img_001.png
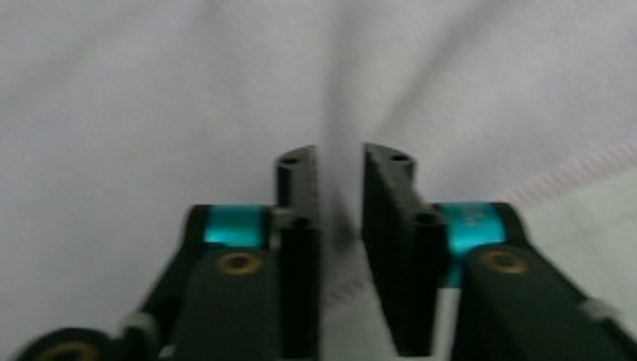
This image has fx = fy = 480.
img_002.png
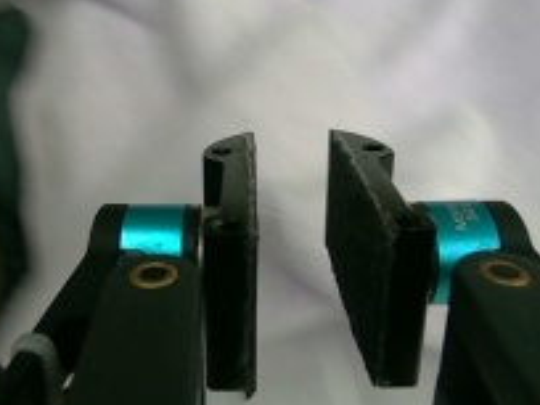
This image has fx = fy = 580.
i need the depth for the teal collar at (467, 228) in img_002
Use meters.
0.083 meters.
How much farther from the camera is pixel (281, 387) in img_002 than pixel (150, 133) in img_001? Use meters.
0.042 meters.
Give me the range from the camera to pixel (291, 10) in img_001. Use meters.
0.147 meters.
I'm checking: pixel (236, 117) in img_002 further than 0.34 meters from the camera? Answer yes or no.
No.
